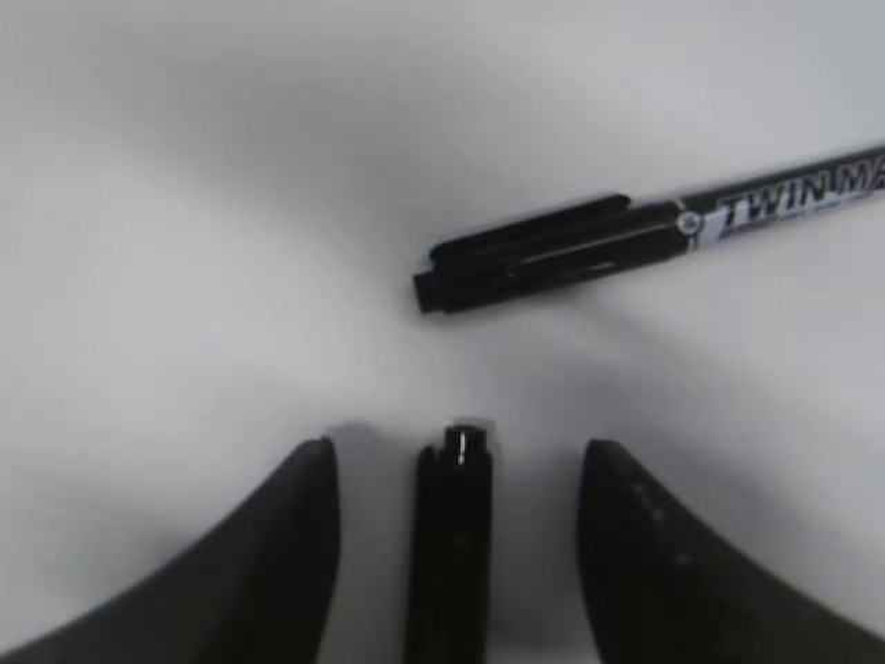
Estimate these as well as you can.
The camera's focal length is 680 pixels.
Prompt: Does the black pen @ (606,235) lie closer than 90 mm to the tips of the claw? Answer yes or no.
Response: yes

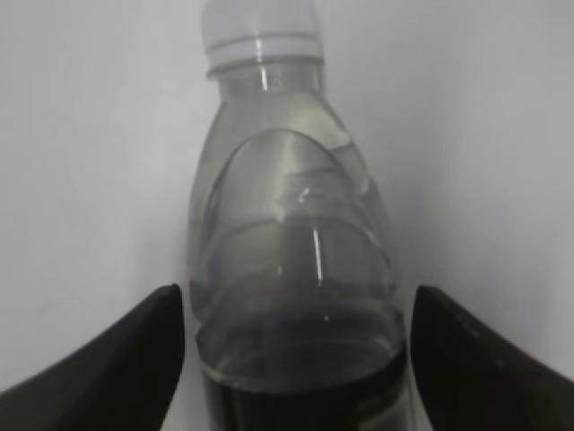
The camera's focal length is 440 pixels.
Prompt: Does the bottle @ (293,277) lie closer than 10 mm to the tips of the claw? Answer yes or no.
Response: no

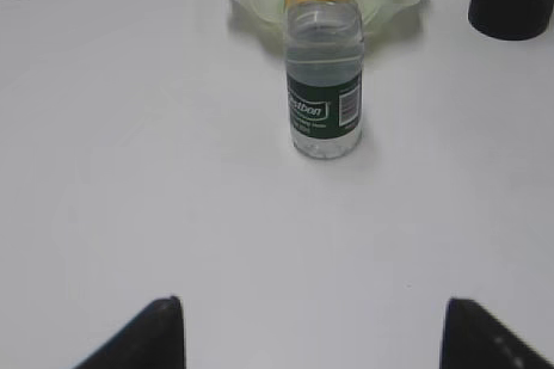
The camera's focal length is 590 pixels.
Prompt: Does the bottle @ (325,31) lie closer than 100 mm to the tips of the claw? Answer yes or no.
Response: no

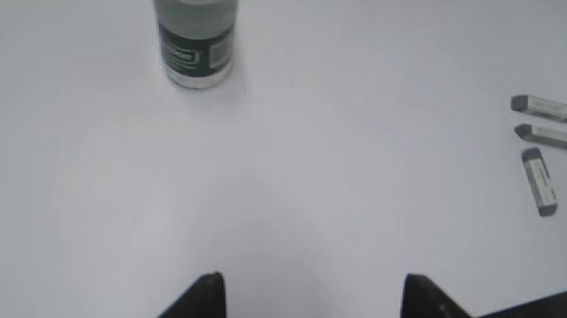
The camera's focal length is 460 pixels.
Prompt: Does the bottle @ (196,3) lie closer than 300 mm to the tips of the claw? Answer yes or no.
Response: yes

